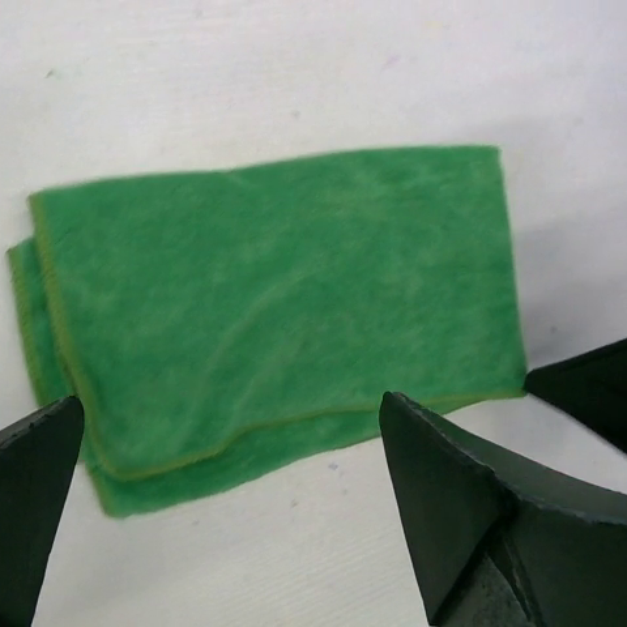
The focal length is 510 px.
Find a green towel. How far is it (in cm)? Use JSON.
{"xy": [278, 307], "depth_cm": 28.2}
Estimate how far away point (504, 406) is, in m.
0.33
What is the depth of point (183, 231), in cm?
27.1
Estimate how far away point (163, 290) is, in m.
0.27
